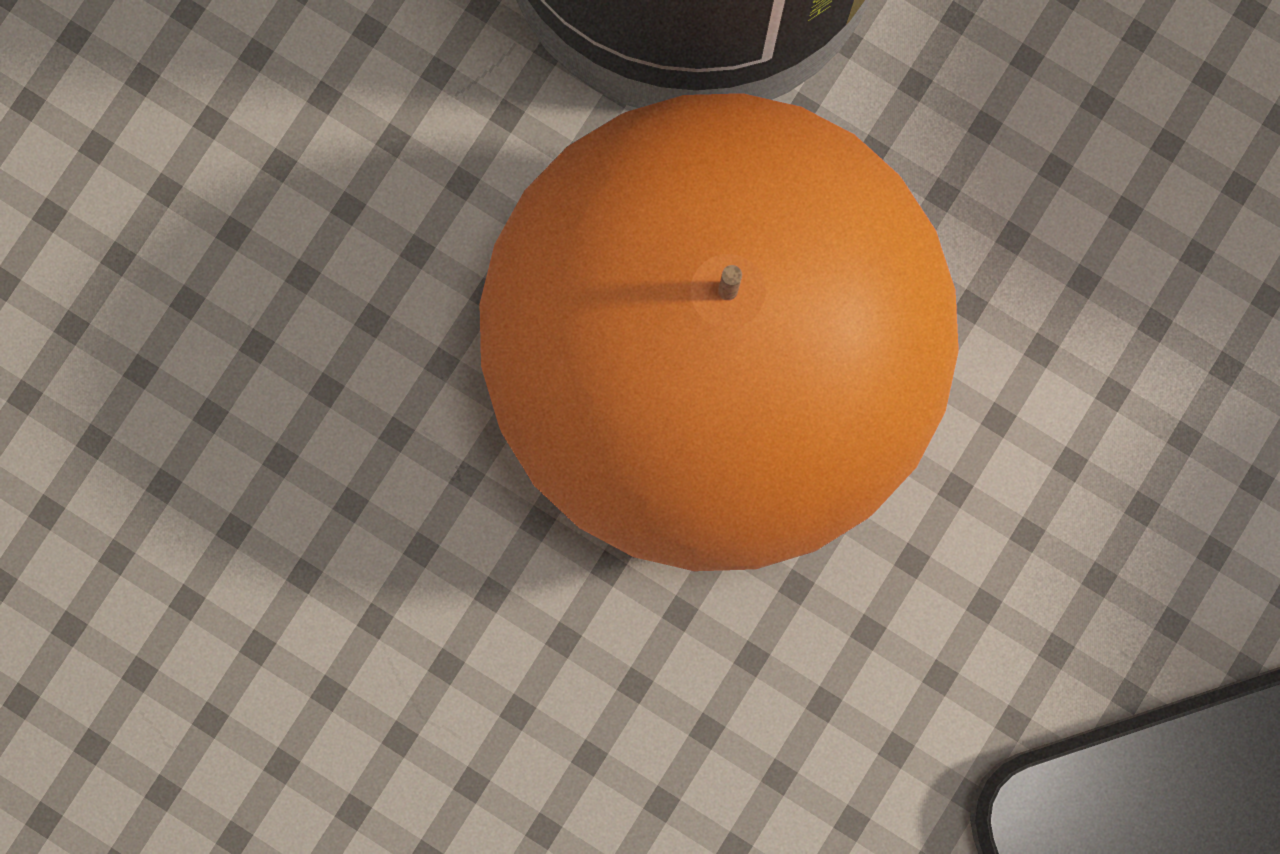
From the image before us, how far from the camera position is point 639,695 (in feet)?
1.111

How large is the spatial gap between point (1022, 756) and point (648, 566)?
0.204 feet

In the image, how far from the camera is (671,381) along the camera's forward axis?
0.285 m

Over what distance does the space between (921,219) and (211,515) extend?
0.118m

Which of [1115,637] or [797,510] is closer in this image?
[797,510]

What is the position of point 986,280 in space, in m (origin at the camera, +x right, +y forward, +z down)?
(0.054, 0.348, -0.023)

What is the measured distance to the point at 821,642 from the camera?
340 mm

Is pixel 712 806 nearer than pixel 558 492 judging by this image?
No

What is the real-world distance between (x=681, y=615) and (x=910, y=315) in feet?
0.230

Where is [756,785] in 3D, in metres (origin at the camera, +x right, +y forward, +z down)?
(0.017, 0.337, 0.054)

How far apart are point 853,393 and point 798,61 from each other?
6.9 cm

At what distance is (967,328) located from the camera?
0.347 metres

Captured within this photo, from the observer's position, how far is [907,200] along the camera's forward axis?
30.2cm

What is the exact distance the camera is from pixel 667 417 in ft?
0.939

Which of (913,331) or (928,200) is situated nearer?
(913,331)

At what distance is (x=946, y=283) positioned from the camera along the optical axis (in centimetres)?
30.3

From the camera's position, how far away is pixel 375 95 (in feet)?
1.151

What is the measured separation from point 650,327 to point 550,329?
0.047ft

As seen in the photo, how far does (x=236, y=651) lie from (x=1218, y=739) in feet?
0.481

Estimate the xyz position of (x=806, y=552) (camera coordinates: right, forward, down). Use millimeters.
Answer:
(23, 311, 17)

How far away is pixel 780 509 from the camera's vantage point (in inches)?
11.55
